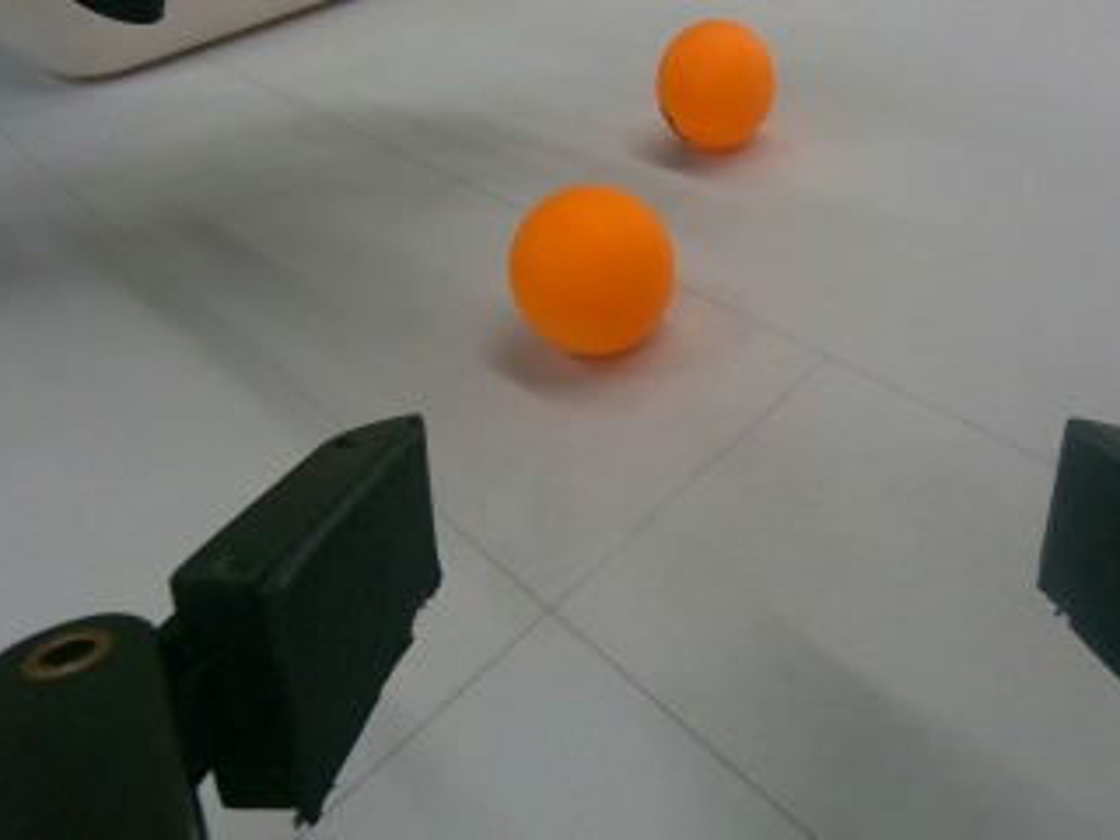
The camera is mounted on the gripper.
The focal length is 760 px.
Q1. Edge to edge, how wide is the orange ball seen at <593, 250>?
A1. 3.7 centimetres.

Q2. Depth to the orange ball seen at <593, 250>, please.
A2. 16.9 centimetres.

